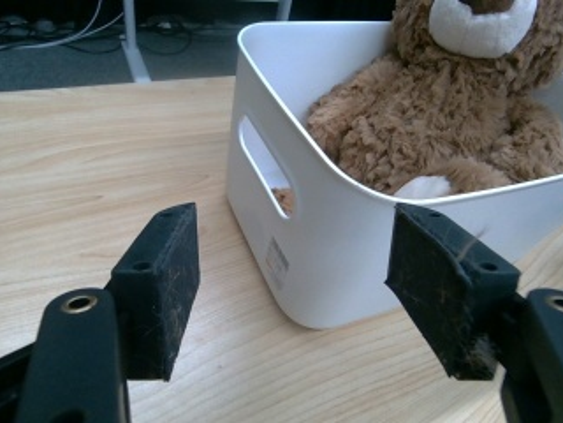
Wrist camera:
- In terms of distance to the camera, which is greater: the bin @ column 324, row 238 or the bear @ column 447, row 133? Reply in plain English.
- Comparing how far the bin @ column 324, row 238 and the bear @ column 447, row 133 are from the camera, the farther is the bear.
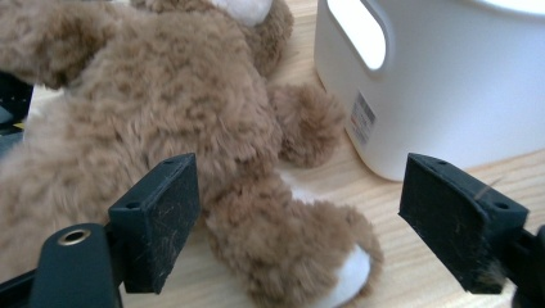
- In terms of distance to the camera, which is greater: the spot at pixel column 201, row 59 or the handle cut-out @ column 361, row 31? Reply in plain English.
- Comparing how far the spot at pixel column 201, row 59 and the handle cut-out @ column 361, row 31 are from the camera, the farther is the handle cut-out @ column 361, row 31.
